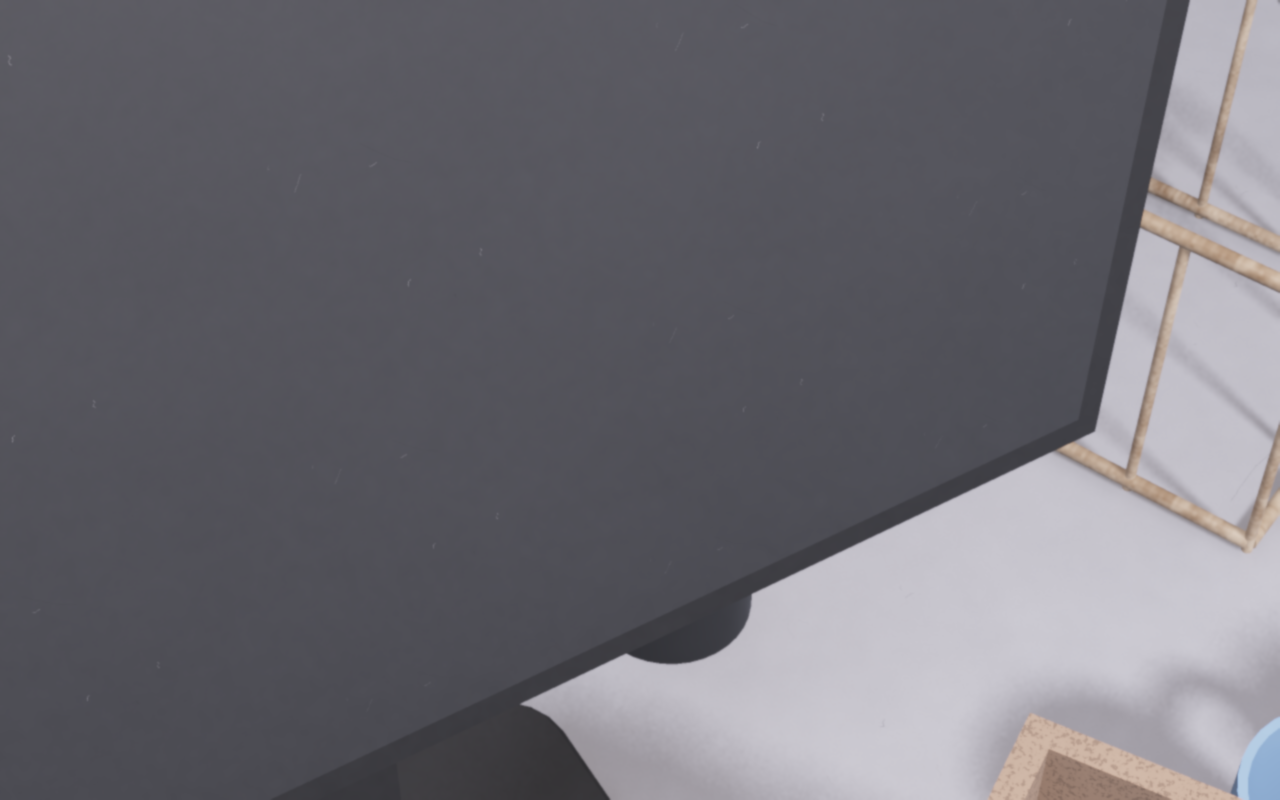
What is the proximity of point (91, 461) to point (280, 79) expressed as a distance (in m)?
0.100

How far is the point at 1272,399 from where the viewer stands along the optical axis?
927mm

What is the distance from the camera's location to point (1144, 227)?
80.4cm

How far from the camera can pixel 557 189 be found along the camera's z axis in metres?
0.526

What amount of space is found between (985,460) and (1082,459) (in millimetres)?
203

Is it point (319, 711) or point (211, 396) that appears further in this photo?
point (319, 711)

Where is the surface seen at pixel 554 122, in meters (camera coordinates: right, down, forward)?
(-0.019, -0.061, 0.512)

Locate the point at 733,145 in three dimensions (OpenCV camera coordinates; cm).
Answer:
(2.2, -6.0, 54.8)

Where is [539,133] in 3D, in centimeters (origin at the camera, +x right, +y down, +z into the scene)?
(-2.2, -5.8, 51.2)

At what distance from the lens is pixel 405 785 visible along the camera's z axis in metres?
0.787

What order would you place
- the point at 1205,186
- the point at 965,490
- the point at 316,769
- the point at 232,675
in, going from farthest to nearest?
the point at 1205,186 > the point at 965,490 > the point at 316,769 > the point at 232,675

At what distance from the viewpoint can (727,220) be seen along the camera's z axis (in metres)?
0.565

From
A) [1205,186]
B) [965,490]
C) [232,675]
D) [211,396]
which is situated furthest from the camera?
[1205,186]

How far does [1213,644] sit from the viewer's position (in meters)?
0.844

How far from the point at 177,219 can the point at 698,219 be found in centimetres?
13.8

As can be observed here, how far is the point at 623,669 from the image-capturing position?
32.90 inches

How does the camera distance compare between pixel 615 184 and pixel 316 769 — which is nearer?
pixel 615 184

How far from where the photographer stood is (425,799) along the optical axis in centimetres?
78.4

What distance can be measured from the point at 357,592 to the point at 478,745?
226 mm

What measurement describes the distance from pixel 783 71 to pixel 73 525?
191 millimetres

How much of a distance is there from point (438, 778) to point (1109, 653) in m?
0.246

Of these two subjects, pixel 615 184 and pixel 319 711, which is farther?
pixel 319 711

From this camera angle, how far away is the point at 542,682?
65.7cm
